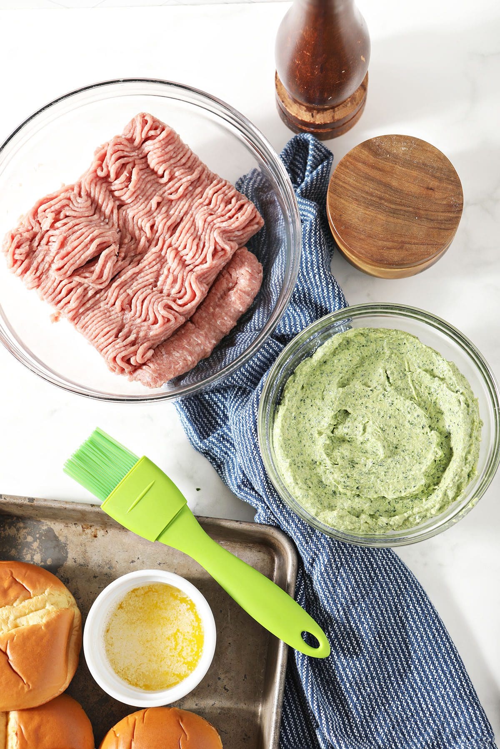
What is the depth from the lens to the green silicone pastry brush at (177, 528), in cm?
79.2
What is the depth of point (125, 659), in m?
0.79
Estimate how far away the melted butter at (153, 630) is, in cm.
80.6
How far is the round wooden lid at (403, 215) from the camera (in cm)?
81.0
